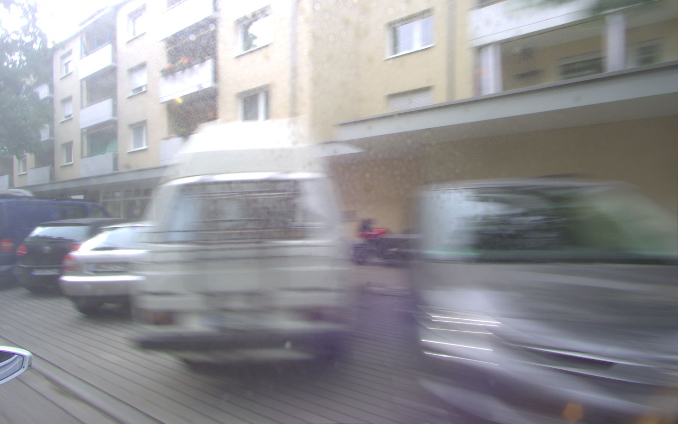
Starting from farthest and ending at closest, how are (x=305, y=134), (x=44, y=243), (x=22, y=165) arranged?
(x=22, y=165), (x=44, y=243), (x=305, y=134)

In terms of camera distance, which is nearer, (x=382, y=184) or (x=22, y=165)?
(x=382, y=184)

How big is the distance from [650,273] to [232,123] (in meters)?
3.38

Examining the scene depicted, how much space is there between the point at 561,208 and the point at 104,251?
5769 millimetres

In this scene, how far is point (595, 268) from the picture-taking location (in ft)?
6.39

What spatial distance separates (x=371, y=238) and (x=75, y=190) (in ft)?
71.6

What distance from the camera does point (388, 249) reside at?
30.0 feet

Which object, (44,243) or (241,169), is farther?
(44,243)

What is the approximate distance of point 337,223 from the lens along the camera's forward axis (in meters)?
3.70

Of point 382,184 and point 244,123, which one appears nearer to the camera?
point 244,123

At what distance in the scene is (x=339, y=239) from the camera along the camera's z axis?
308 centimetres

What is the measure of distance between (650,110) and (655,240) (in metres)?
4.67

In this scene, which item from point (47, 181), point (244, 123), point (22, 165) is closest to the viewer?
point (244, 123)

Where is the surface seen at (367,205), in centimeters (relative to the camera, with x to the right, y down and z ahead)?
(86, -39, 1057)

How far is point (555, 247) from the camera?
10.9 feet

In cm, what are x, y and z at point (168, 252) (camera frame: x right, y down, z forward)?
(-141, 27, 286)

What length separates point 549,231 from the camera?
3.41 meters

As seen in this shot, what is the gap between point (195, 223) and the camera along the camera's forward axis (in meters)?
3.11

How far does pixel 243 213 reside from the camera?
5.56 m

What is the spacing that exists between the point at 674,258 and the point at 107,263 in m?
6.16

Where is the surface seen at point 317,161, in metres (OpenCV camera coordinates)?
(-0.22, -0.54, 3.38)

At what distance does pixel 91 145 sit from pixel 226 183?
75.3 feet

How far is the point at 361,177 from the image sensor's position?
421 inches
